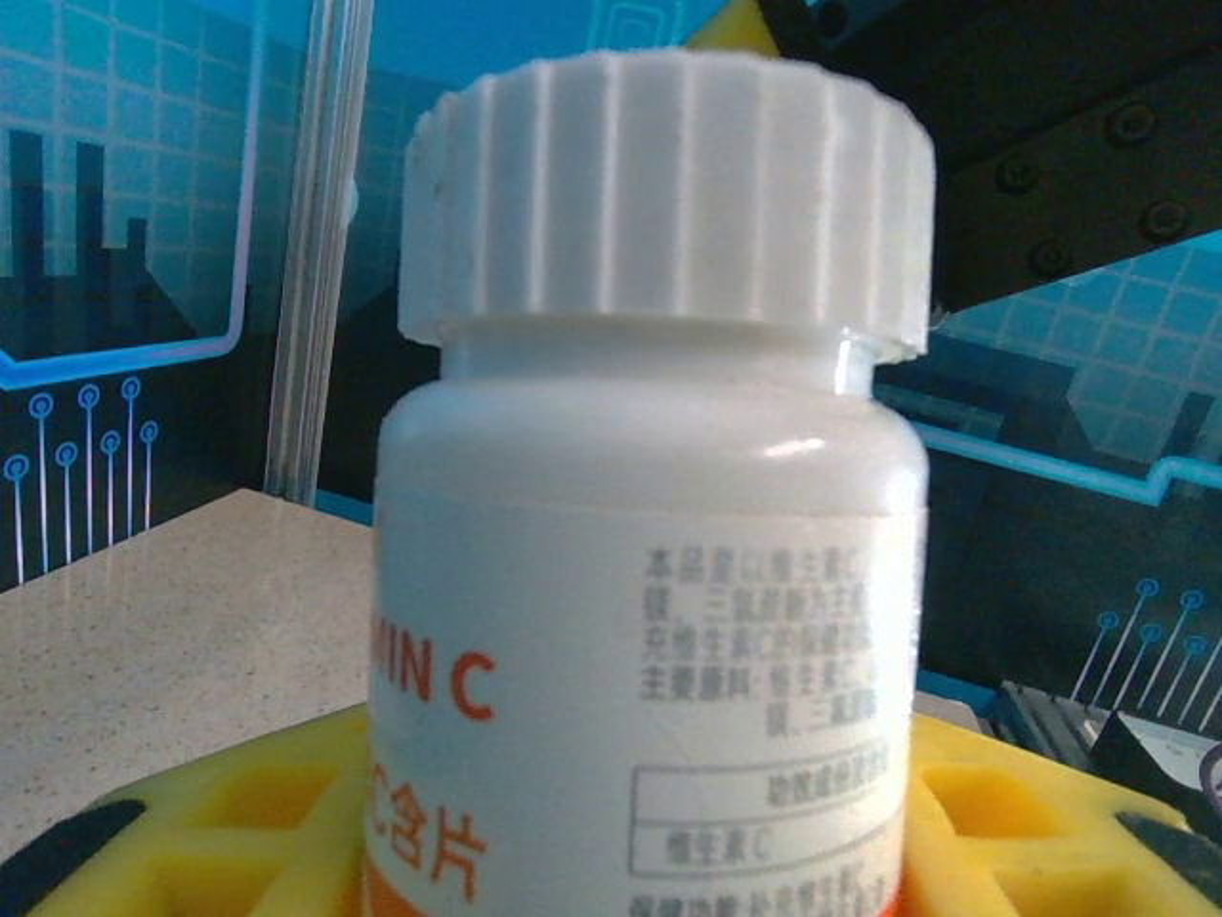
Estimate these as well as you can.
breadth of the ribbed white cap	1.6 cm
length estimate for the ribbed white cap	4.0 cm
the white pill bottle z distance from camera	4.4 cm
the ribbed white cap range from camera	4.5 cm
